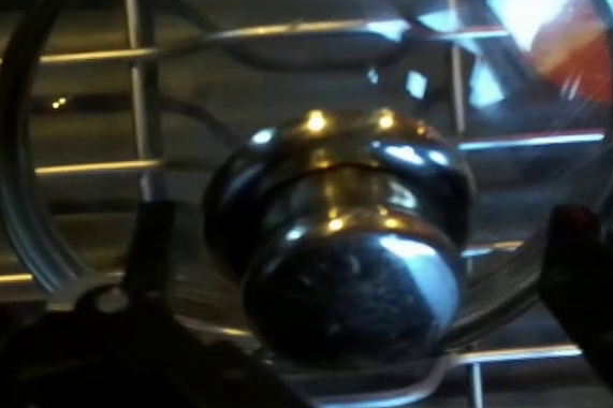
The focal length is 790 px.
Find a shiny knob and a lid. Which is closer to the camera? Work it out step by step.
Shiny knob: at (337, 202), depth ~ 15.1 cm
Lid: at (365, 78), depth ~ 23.6 cm
Compare the depths: 15.1 < 23.6
Closer: shiny knob
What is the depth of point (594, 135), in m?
0.221
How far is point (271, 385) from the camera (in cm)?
9.3
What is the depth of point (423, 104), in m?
0.232
